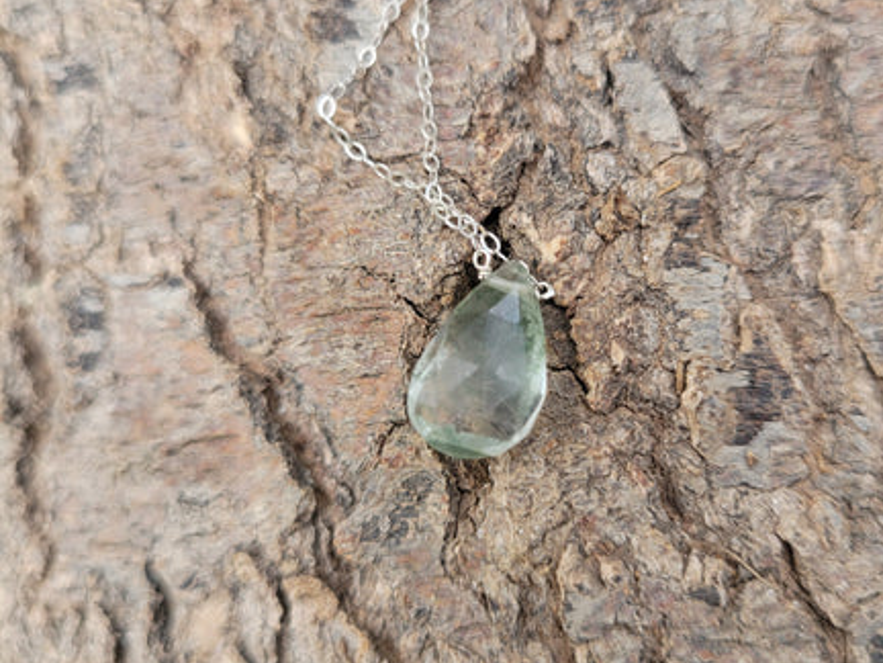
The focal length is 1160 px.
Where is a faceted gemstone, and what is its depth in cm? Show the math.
Location: (483, 369)
Endpoints: (450, 455), (522, 264)
Apparent span = √((522 − 450)² + (455 − 264)²) = 204 px
Actual span ≈ 1.6 cm
Distance = focal length × actual span ÷ apparent span = 1160 × 1.6 ÷ 204 = 9.1 cm
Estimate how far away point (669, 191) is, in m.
0.089
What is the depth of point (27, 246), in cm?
8.8
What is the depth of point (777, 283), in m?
0.087
